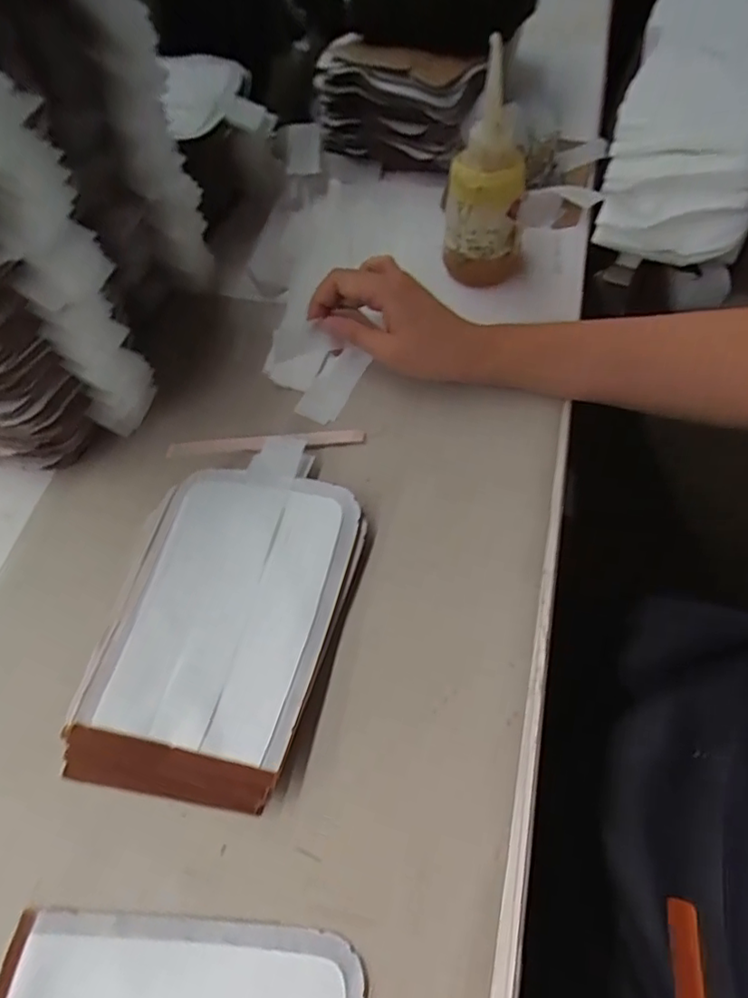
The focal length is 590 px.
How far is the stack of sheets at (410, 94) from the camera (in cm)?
58.4
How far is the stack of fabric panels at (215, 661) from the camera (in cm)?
37.1
